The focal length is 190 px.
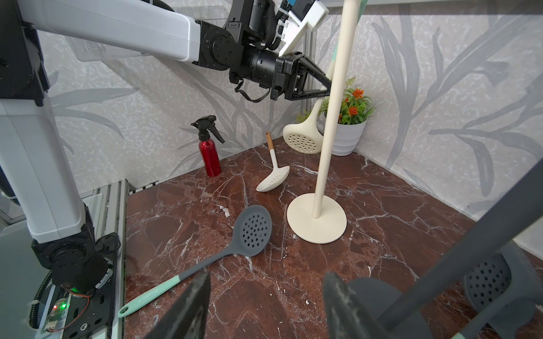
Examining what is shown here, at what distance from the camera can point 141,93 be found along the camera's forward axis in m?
0.540

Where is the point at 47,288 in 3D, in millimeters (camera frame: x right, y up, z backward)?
(-429, -217, -375)

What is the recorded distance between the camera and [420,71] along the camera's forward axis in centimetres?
45.6

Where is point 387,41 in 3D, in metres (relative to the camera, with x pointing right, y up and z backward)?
(0.316, 0.314, -0.494)

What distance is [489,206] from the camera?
0.426 metres

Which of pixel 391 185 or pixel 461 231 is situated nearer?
pixel 461 231

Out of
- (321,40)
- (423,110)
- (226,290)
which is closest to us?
(226,290)

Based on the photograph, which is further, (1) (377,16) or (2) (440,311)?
(1) (377,16)

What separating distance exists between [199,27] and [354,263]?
1.543ft

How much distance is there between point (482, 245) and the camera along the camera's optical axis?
14.6 centimetres

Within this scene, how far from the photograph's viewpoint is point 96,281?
35.8 centimetres

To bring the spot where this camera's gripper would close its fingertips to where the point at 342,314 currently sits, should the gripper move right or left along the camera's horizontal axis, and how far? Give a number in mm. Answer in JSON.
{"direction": "right", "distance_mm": 29}

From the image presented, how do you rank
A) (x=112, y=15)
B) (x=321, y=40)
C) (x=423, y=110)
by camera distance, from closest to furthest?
(x=112, y=15) < (x=423, y=110) < (x=321, y=40)

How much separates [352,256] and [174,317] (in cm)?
40.3

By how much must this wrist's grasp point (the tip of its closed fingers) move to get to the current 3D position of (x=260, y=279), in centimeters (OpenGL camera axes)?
(-1.1, -14.6, -27.5)

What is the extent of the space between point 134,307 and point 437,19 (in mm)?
795

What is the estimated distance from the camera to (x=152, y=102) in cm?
56.4

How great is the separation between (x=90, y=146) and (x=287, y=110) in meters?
0.676

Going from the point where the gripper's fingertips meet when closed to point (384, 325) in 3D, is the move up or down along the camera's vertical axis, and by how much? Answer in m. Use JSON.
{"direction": "down", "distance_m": 0.161}

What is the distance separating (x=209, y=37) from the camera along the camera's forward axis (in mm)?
294

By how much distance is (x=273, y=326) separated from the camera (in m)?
0.314

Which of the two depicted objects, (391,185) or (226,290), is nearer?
(226,290)

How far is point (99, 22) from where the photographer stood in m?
0.220

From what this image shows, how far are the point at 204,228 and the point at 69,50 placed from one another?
491 mm

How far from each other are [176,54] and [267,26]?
6.69 inches

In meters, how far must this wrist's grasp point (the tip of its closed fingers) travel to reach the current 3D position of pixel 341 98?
0.272

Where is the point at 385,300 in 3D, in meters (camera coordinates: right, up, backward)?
(0.206, -0.207, -0.326)
